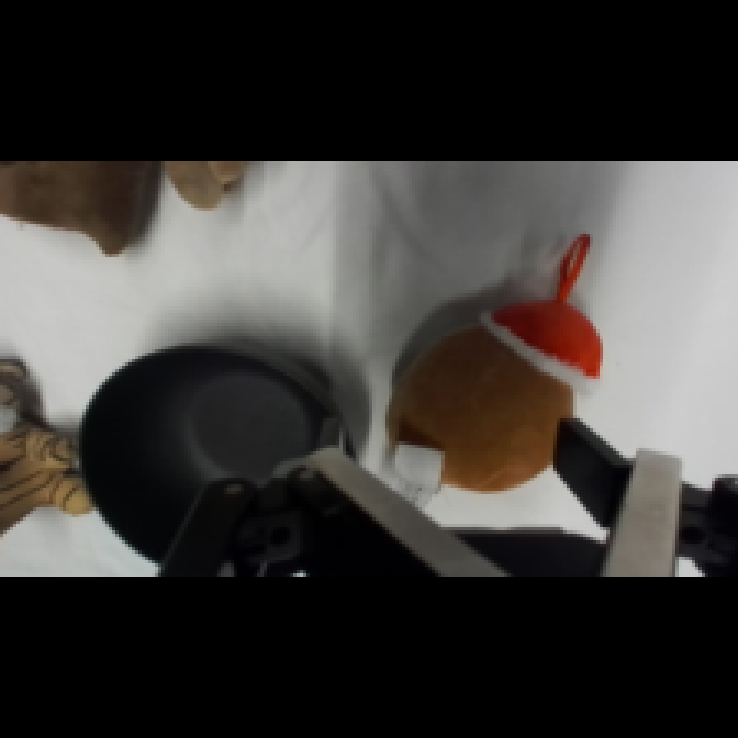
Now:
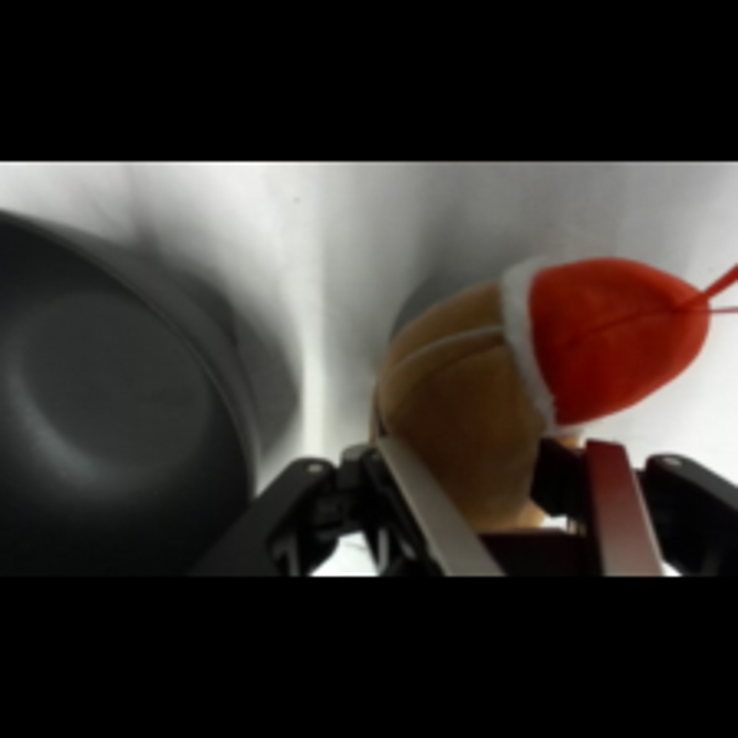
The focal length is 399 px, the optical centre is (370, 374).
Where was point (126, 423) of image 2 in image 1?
[252, 450]
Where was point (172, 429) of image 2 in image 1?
[282, 454]
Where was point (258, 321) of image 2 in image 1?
[344, 390]
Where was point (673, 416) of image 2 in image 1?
hidden
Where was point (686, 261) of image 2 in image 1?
hidden
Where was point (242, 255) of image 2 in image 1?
[338, 353]
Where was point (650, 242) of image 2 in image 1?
hidden
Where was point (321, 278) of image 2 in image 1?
[383, 366]
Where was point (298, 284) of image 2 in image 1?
[369, 370]
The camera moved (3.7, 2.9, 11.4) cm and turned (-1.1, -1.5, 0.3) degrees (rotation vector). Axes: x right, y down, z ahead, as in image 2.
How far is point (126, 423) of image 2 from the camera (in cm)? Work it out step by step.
In image 1: (252, 450)
Lens distortion: small
With the camera's turn undone = (252, 450) rotated by (1.1, 1.5, -0.3) degrees = (264, 442)
Parallax in x = 264 − 126 = 138 px
Pixels from centre = 264 − 370 = -106 px
Depth = (focal length × move right − pixels from centre × move ahead) ÷ parallax = (399 × 3.7 − (-106) × 11.4) ÷ 138 = (1476.3 − (-1208.4)) ÷ 138 = 2684.7 ÷ 138 = 19.5 cm
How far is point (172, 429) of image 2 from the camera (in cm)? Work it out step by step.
In image 1: (282, 454)
Lens distortion: small
With the camera's turn undone = (282, 454) rotated by (1.1, 1.5, -0.3) degrees = (294, 446)
Parallax in x = 294 − 172 = 122 px
Pixels from centre = 294 − 370 = -76 px
Depth = (focal length × move right − pixels from centre × move ahead) ÷ parallax = (399 × 3.7 − (-76) × 11.4) ÷ 122 = (1476.3 − (-866.4)) ÷ 122 = 2342.7 ÷ 122 = 19.2 cm
